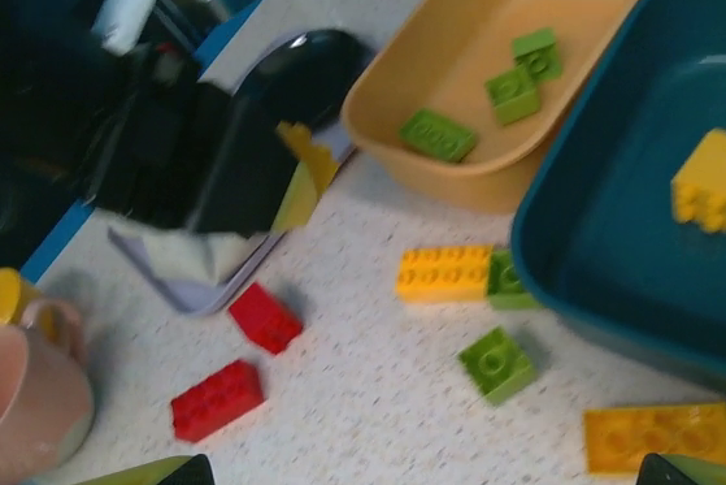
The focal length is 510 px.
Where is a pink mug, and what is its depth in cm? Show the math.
Pixel: (47, 411)
Edges: (46, 299), (46, 470)
Span in the image = 470 - 299 = 171 px
Real span ~ 13.1 cm
Depth = focal length * real span / span in the image = 510 * 13.1 / 171 = 39.1 cm
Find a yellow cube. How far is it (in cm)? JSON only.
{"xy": [722, 176], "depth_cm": 26.3}
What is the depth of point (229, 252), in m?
0.391
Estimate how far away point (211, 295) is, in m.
0.421
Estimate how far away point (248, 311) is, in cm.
35.8
